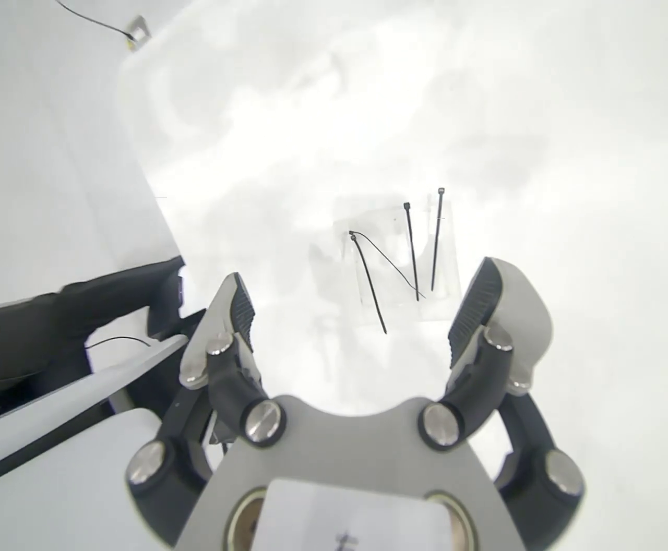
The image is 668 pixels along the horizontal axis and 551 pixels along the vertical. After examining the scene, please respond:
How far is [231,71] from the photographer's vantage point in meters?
0.235

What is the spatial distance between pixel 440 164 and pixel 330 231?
0.119 meters

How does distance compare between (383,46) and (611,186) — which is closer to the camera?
(611,186)

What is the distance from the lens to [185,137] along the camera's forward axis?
25.2 cm

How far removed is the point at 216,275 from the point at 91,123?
156.3cm

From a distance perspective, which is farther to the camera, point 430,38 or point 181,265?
point 181,265

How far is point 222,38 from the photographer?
0.233 metres

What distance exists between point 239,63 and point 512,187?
0.284 metres

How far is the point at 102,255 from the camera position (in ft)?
3.905

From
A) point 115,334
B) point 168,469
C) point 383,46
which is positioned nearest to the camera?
point 168,469

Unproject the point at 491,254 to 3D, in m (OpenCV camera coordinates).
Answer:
(0.122, -0.003, 0.204)

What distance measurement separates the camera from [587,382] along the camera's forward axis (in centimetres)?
19.9

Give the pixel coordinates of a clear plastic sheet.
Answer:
(450, 261)

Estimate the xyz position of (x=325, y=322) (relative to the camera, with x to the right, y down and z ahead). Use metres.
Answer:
(-0.030, 0.068, 0.244)

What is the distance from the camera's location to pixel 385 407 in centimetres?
24.0

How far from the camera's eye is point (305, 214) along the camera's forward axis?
0.773ft

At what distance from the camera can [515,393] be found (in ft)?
0.242

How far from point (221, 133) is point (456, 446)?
0.305 metres

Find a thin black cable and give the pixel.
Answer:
[120,338]
